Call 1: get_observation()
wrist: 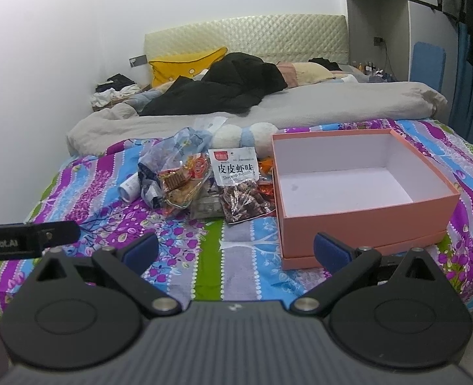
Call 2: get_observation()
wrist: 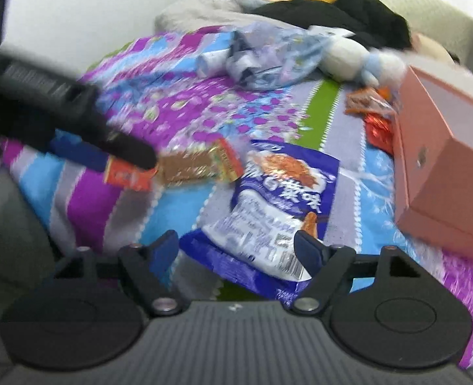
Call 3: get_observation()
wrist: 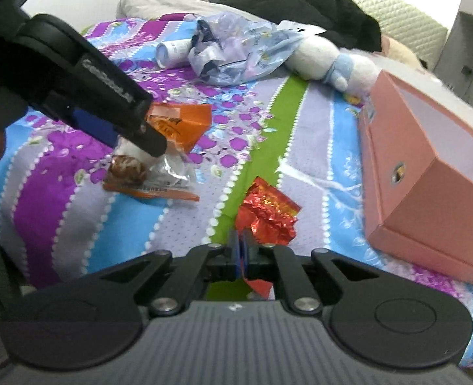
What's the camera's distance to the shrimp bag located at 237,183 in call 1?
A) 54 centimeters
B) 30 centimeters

A

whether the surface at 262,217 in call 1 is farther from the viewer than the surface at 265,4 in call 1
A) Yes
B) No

B

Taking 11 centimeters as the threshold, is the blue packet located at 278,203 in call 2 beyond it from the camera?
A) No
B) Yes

B

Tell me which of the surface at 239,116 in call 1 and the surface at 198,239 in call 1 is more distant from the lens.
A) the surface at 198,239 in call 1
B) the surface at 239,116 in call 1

B

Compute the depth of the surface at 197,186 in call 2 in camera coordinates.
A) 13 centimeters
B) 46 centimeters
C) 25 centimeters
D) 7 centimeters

C

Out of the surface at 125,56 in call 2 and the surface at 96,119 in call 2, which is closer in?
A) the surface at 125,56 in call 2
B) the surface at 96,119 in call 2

B

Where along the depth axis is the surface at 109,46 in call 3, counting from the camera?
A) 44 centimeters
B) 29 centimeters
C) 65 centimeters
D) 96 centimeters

A

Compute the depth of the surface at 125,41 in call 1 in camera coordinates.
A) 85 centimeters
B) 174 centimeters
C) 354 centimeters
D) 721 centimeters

B

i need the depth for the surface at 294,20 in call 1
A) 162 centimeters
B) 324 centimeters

A

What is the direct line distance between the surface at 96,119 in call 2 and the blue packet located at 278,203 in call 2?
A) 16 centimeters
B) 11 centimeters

A

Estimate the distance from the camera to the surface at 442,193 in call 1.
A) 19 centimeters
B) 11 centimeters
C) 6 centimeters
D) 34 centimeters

D

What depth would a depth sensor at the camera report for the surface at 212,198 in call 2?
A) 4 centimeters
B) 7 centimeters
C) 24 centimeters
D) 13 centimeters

C

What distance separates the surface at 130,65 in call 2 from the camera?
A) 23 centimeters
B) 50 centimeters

B

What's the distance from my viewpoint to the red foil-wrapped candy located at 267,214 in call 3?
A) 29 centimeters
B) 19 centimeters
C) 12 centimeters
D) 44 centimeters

B

